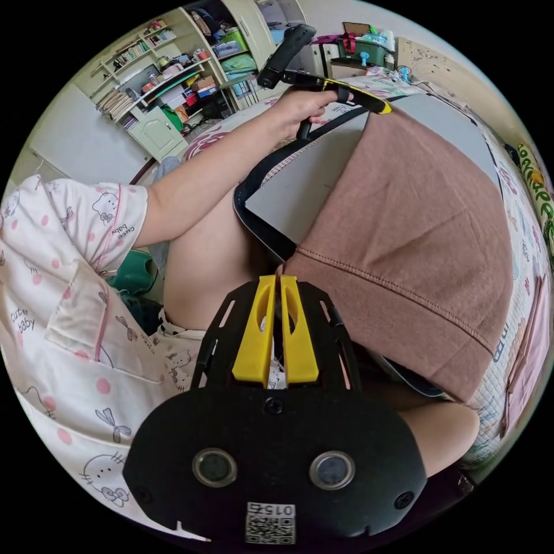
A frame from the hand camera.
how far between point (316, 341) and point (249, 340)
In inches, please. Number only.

1.3

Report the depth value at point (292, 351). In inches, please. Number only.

2.7

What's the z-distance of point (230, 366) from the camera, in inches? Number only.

2.4

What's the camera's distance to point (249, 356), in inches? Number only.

2.6

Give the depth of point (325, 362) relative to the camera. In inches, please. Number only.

2.5

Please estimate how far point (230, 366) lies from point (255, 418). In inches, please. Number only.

1.0

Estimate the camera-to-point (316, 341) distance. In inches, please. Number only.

2.8

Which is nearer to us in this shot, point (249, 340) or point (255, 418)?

point (255, 418)

